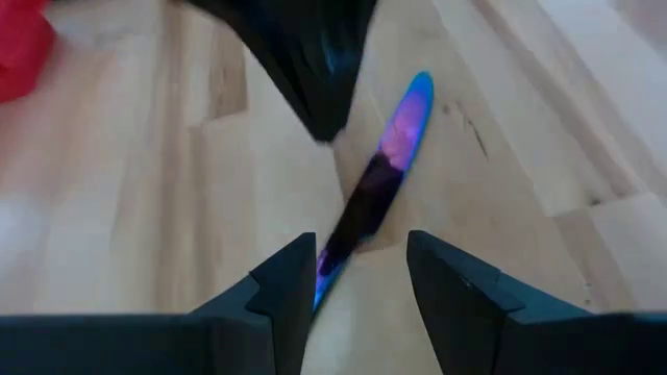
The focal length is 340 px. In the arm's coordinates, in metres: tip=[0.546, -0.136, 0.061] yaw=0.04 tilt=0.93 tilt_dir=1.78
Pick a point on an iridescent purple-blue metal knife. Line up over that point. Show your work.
Iridescent purple-blue metal knife: at (391, 156)
Spot straight below the gripper: (384, 291)
Error right in the image ≈ 0.010 m
Error up in the image ≈ 0.067 m
Image right, in the arm's axes = (cos(yaw), sin(yaw)) = (cos(0.04), sin(0.04)) = (0.999, 0.040)
Image up, in the arm's axes = (-sin(yaw), cos(yaw)) = (-0.040, 0.999)
Move = error right × image right + error up × image up = 0.010 × (0.999, 0.040) + 0.067 × (-0.040, 0.999) = (0.007, 0.067) m
Goal = tip + move = (0.546, -0.136) + (0.007, 0.067) = (0.553, -0.069) m
Distance to move = √(0.007² + 0.067²) = 0.067 m
Lined up to begin with (within 0.02 m)? 0.067 ≥ 0.02, so no
